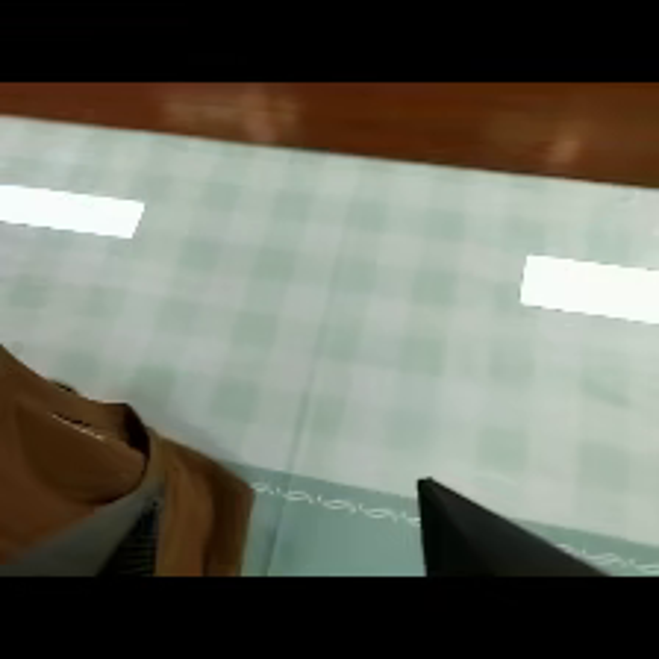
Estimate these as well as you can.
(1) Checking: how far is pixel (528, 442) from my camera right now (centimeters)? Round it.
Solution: 57 centimeters
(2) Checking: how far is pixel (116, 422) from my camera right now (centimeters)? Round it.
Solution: 58 centimeters
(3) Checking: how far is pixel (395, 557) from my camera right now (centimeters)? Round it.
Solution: 53 centimeters
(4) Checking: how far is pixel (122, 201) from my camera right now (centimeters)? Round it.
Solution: 73 centimeters
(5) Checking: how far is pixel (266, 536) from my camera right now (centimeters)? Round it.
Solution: 55 centimeters
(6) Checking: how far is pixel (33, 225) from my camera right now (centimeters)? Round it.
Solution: 72 centimeters
